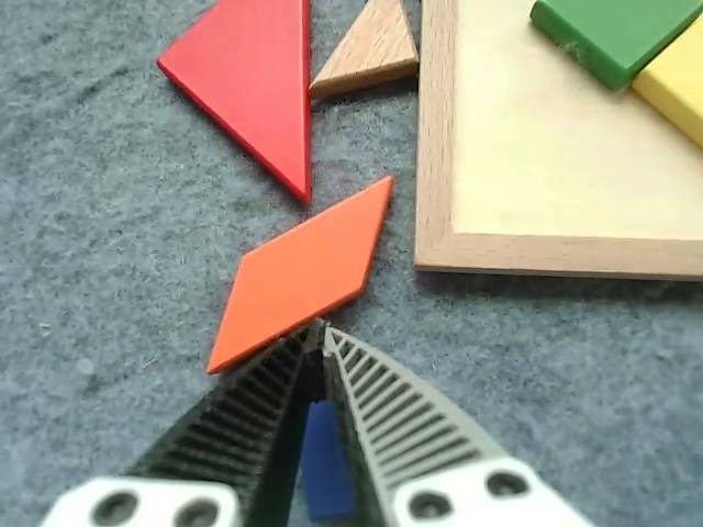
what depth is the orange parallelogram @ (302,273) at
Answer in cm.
approx. 13.8 cm
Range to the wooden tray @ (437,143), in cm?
approx. 14.3 cm
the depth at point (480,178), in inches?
approx. 5.7 in
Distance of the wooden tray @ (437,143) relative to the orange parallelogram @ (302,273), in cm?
approx. 5.4 cm
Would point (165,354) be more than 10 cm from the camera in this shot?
yes
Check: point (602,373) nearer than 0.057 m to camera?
no
